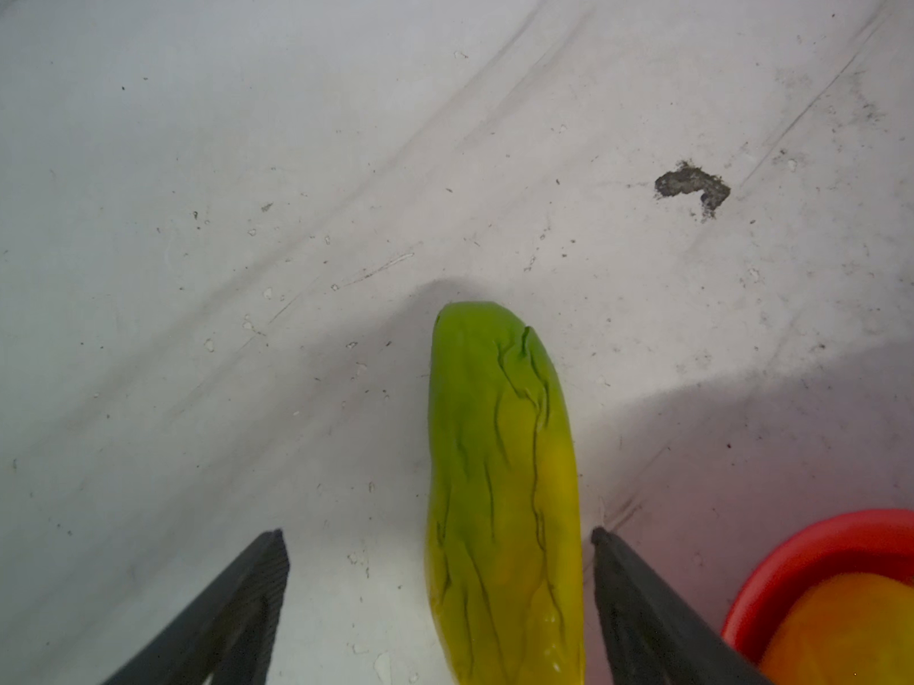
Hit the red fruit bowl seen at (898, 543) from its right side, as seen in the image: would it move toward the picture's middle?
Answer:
yes
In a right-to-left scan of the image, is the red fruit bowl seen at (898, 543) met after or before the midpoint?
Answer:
before
